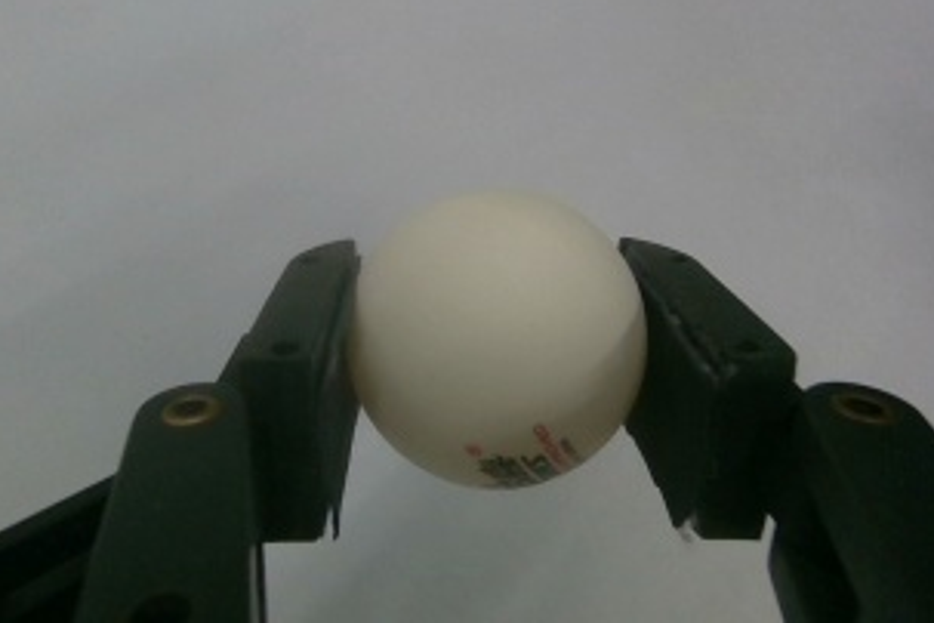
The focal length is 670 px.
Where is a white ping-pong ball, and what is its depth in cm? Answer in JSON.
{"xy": [497, 328], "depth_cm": 6.7}
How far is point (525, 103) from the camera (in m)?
0.255
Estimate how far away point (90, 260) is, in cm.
18.7
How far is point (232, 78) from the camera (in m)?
0.229
